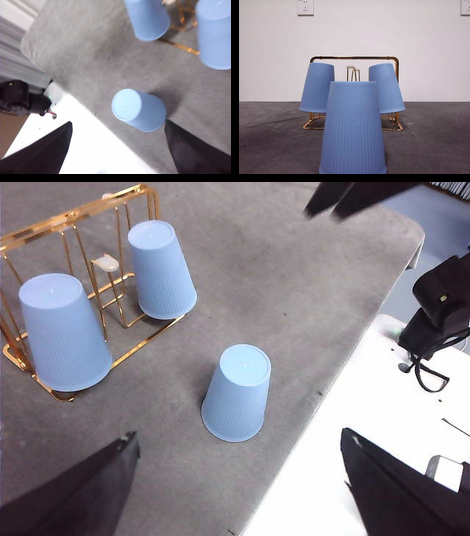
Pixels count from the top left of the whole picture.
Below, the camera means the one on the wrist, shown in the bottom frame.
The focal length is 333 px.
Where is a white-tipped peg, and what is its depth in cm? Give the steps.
Position in the image: (108, 262)
Opposite edges: (98, 258), (117, 270)
Size in the image = √((117 − 98)² + (270 − 258)²) = 22 px
Real size ≈ 2.6 cm
Depth = focal length × real size / size in the image = 333 × 2.6 / 22 = 39.4 cm
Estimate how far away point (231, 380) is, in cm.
32.3
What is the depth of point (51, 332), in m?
0.320
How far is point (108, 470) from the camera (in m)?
0.098
